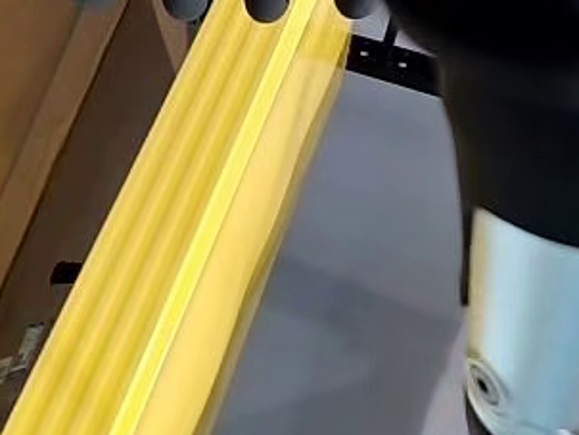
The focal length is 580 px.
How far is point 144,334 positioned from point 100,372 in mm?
27

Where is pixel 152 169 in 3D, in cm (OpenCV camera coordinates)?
(-7.1, -2.5, 29.5)

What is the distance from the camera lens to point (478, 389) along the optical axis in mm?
180

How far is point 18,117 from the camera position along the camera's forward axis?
0.475 meters

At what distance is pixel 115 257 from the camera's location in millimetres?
286

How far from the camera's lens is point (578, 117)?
8.4 centimetres

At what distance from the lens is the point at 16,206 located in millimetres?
473

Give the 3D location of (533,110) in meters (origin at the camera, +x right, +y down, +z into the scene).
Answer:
(0.033, -0.015, 0.079)

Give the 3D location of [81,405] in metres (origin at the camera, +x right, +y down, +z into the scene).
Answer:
(-0.095, 0.085, 0.271)

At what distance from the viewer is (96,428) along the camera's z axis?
10.49 inches

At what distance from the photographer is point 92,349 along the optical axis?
27.7 cm

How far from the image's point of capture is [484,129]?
8.9cm

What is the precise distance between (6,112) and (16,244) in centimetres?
11.2

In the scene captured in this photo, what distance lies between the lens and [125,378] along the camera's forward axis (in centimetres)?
26.9
